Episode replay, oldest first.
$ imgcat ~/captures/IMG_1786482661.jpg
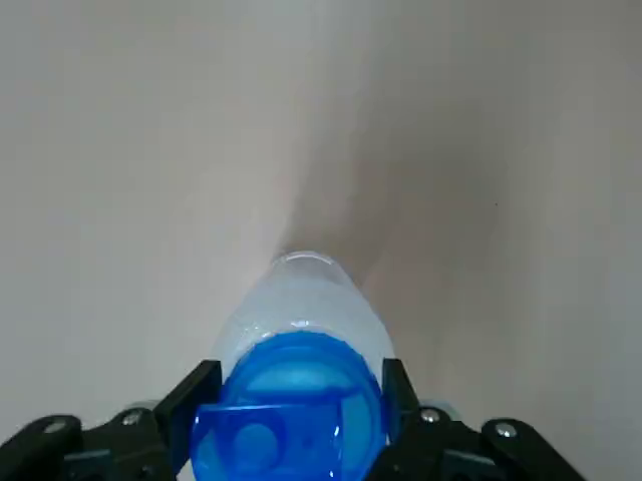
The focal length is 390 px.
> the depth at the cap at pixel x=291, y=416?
~5.0 inches
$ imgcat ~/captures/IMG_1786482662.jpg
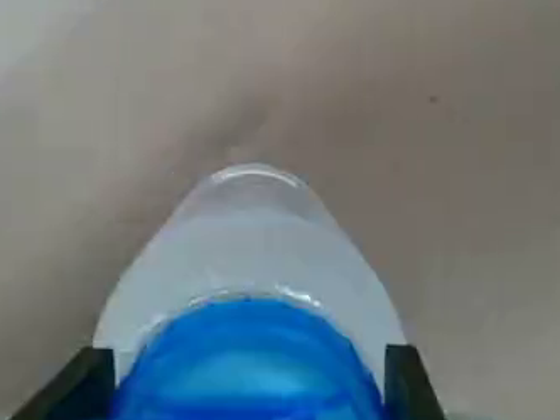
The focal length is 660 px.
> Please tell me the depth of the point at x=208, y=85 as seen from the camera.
~16.4 inches
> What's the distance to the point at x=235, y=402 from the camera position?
~5.3 inches
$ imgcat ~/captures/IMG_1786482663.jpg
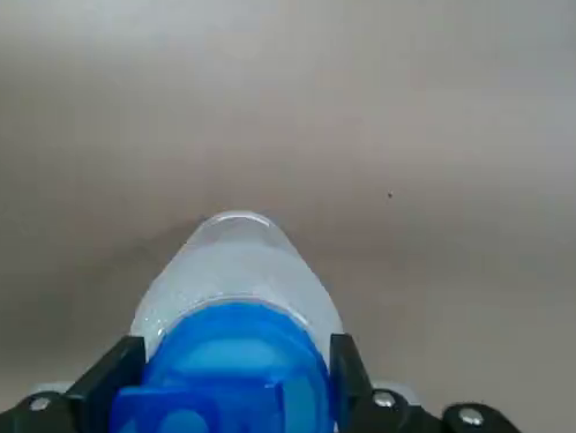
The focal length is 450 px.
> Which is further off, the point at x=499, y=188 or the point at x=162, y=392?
the point at x=499, y=188
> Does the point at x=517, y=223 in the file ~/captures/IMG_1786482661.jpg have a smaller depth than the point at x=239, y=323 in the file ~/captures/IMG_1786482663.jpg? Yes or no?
no
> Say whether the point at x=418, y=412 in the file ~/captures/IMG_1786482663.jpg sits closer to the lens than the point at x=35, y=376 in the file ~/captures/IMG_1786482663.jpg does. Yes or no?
yes
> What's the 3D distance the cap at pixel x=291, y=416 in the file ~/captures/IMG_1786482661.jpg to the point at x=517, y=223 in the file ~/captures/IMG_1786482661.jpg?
~12.9 inches
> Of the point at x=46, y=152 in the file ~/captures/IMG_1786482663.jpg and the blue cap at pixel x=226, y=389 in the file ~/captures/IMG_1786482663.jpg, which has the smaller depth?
the blue cap at pixel x=226, y=389 in the file ~/captures/IMG_1786482663.jpg
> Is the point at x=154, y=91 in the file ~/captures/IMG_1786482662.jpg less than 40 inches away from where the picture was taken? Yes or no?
yes
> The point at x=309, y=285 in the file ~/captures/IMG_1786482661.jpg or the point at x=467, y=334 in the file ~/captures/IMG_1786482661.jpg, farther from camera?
the point at x=467, y=334 in the file ~/captures/IMG_1786482661.jpg
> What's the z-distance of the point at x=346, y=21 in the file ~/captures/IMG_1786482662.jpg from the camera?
~16.3 inches
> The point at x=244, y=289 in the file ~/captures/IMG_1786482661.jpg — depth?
~14.8 inches
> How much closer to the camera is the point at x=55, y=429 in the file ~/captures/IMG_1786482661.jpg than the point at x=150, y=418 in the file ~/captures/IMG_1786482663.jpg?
1.0 inches
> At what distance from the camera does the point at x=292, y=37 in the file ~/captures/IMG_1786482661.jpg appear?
~14.4 inches
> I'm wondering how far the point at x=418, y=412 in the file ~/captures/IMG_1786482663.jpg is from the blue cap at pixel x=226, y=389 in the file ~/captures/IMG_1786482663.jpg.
~2.0 inches
